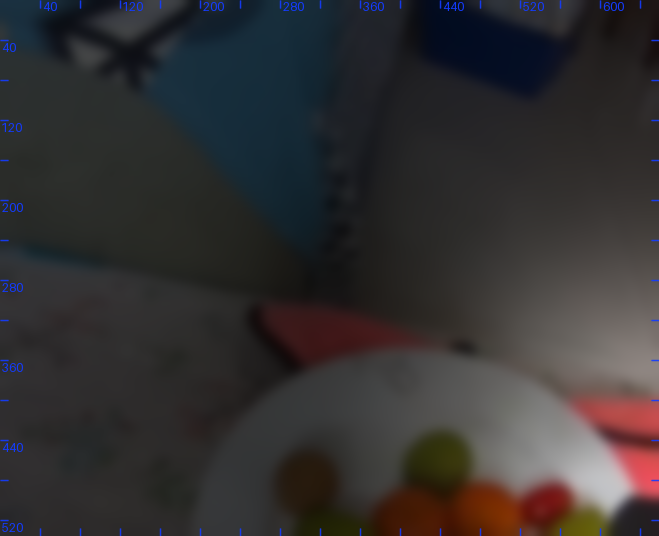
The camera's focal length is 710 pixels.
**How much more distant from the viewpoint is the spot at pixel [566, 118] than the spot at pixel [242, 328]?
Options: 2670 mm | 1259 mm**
1259 mm

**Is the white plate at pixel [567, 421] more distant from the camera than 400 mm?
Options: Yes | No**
No

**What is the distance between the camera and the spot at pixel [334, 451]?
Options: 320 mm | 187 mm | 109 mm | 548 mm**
320 mm

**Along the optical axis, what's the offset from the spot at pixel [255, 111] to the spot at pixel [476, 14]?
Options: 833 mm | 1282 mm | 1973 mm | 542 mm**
1282 mm

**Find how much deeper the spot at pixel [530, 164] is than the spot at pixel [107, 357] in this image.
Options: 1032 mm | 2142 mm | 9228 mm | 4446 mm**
1032 mm

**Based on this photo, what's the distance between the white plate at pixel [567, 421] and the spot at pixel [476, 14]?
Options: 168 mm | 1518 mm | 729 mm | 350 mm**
1518 mm

